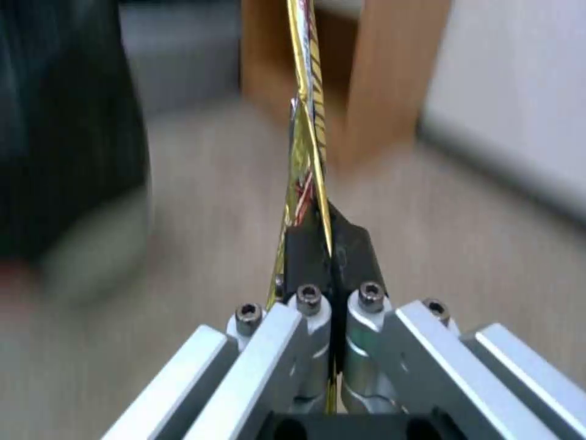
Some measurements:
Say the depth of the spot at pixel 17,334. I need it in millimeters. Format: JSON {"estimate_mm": 314}
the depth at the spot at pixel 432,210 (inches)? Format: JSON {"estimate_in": 19.6}
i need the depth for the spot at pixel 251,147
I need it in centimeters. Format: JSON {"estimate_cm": 56.0}
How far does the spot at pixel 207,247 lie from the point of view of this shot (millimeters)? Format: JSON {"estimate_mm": 408}
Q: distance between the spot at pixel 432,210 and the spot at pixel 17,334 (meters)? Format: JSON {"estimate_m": 0.569}
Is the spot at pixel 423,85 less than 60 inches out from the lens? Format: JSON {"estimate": true}
